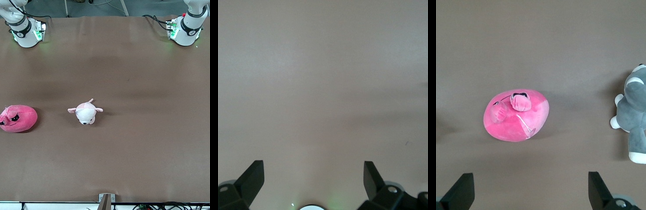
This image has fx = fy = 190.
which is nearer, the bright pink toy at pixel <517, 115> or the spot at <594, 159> bright pink toy at pixel <517, 115>
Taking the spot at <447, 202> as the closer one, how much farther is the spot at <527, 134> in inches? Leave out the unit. 16.1
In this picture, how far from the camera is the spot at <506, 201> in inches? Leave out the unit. 25.5
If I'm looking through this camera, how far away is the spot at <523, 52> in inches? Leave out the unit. 25.0
